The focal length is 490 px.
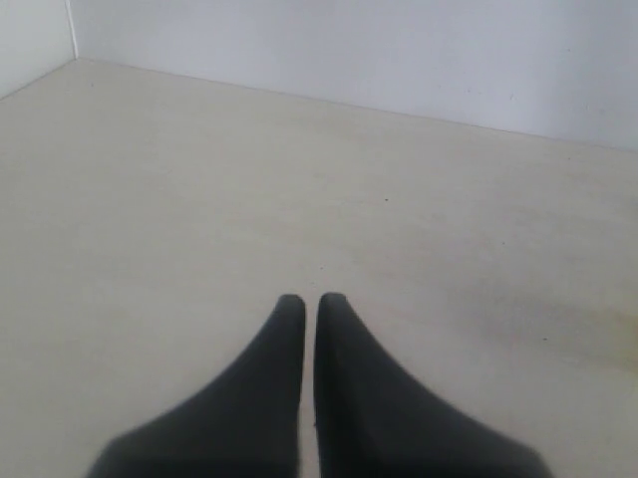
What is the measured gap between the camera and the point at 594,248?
457mm

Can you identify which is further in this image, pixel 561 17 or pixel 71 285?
pixel 561 17

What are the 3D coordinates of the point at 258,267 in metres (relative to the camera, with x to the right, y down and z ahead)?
(-0.046, 0.040, 0.389)

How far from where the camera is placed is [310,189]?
49.2cm

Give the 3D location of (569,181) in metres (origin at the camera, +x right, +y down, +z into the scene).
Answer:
(0.285, -0.040, 0.558)

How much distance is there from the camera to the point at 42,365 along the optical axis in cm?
29.9

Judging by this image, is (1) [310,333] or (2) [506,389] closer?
(1) [310,333]

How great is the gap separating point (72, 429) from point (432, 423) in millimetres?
267

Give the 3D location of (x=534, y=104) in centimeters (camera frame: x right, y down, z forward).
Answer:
(27.8, -14.4, 63.1)

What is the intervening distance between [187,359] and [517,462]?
287 mm

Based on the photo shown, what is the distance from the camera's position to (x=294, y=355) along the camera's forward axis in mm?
86

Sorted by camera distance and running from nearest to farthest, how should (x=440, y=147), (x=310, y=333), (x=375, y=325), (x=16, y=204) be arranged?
(x=310, y=333) < (x=375, y=325) < (x=16, y=204) < (x=440, y=147)

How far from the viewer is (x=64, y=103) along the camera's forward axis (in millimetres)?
595

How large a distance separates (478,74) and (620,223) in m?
0.245

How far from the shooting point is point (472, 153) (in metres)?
0.593

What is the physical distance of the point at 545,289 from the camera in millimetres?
402

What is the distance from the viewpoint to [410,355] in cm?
33.3

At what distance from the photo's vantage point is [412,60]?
625mm

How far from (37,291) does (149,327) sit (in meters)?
0.087

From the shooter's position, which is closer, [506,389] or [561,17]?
[506,389]

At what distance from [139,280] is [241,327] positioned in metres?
0.089

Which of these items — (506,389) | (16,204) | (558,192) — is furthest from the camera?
(558,192)

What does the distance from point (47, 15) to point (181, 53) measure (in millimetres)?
168
